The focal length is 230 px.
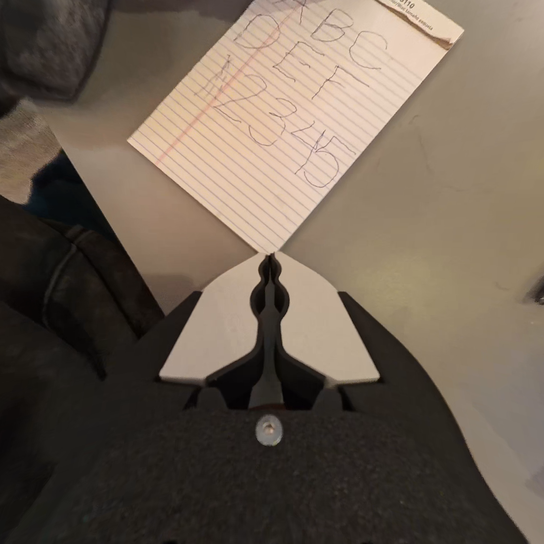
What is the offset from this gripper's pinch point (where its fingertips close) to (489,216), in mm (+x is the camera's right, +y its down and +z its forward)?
(143, -26, 6)

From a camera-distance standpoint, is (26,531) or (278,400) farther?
(278,400)

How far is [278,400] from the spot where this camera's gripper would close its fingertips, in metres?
0.092

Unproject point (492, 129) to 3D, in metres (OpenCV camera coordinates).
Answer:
(0.148, -0.095, 0.153)

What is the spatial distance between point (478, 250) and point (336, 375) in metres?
0.150

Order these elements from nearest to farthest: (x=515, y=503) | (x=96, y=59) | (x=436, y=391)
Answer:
(x=436, y=391), (x=515, y=503), (x=96, y=59)

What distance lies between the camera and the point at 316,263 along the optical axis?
0.496 feet

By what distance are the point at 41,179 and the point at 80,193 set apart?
7.0cm

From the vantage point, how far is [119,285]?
25.3cm

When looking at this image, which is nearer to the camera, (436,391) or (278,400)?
(436,391)

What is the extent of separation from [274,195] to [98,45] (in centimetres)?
17.3

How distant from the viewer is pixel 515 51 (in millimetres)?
156

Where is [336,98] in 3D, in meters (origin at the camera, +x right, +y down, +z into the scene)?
(0.045, -0.120, 0.158)

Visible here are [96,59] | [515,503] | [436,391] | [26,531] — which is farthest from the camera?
[96,59]

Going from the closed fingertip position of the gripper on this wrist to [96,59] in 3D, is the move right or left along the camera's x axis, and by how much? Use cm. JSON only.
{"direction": "left", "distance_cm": 12.8}

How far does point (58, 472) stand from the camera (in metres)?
0.047

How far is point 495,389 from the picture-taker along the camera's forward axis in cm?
14.1

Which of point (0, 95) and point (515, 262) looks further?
point (0, 95)

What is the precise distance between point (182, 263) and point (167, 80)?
0.133 meters

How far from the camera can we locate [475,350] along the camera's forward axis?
144 mm

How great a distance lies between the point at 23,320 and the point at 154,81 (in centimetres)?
18.7

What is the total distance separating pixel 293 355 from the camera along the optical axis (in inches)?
2.74

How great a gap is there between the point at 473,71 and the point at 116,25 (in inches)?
10.12

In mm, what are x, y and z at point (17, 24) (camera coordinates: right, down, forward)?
(-138, -134, 123)

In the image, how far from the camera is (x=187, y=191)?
157 mm

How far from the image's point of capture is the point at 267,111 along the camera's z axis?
15.9 centimetres

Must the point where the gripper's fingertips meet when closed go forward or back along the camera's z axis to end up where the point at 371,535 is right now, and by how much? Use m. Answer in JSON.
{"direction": "back", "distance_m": 0.106}
